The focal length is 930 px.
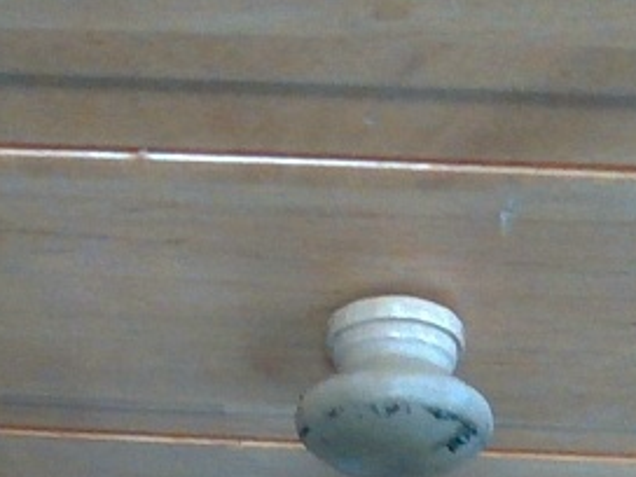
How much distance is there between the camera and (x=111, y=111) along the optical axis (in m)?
0.094

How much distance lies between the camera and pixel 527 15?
3.31 inches

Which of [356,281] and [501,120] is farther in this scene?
[356,281]

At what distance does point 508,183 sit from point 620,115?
0.014 meters

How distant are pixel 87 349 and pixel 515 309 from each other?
0.191 ft

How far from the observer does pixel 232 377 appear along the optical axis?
135mm

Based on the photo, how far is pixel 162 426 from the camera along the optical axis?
147 mm

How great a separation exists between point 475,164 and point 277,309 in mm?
35

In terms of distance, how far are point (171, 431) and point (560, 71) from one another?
89mm

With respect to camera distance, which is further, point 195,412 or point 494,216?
point 195,412

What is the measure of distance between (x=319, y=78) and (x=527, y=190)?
0.089ft

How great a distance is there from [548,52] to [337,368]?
0.163 feet

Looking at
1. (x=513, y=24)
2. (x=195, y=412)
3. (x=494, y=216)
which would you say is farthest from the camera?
(x=195, y=412)

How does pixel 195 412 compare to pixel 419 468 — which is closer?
pixel 419 468

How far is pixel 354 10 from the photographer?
84 mm

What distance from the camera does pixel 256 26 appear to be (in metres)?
0.085

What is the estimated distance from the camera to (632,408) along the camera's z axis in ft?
0.457

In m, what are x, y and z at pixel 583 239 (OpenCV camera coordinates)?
(0.030, 0.000, 0.109)

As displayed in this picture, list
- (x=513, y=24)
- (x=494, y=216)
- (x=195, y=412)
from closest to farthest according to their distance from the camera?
(x=513, y=24) → (x=494, y=216) → (x=195, y=412)

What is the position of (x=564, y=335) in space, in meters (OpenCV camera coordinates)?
(0.032, 0.013, 0.124)

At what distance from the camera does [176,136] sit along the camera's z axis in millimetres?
96

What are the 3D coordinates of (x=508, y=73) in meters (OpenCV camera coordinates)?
(0.018, -0.015, 0.090)

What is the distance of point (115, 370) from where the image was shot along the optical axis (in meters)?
0.133
